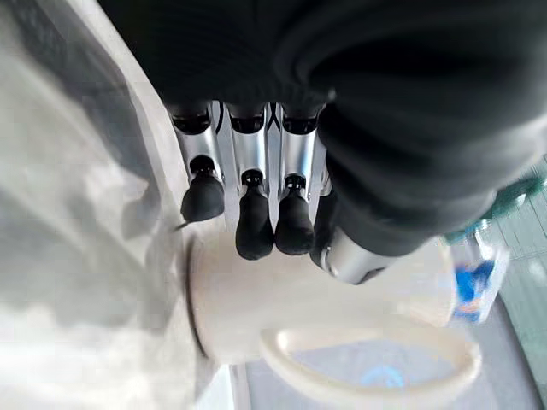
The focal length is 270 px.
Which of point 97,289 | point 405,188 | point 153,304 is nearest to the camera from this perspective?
point 405,188

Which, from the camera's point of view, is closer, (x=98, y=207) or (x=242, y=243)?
(x=98, y=207)

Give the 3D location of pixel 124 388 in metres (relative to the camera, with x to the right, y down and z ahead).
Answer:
(-0.053, 0.057, 0.093)

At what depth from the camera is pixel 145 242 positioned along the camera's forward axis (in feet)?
0.411

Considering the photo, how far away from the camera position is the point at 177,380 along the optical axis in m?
0.133

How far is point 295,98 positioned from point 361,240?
0.157 feet

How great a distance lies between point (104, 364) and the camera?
0.278 feet

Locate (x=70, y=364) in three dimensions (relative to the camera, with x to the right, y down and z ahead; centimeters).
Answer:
(-5.6, 3.8, 7.2)

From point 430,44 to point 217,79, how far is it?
0.051 meters

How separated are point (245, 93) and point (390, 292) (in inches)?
4.84

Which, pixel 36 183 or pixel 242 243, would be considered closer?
pixel 36 183

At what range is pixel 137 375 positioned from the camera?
10.1 centimetres

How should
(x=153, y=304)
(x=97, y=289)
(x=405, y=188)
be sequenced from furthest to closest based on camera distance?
(x=153, y=304), (x=97, y=289), (x=405, y=188)

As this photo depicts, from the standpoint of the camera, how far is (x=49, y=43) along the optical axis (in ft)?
0.276

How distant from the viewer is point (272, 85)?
7.1cm

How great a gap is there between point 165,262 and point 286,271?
0.066 metres

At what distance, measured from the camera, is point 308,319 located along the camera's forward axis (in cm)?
15.2

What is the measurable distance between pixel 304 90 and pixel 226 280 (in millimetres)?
125

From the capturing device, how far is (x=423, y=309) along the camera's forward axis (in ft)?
0.470

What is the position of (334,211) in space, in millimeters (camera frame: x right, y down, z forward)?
(21, -4, 100)

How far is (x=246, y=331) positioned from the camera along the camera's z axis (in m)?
0.161

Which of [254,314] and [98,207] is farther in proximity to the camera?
[254,314]

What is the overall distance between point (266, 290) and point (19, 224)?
115 millimetres
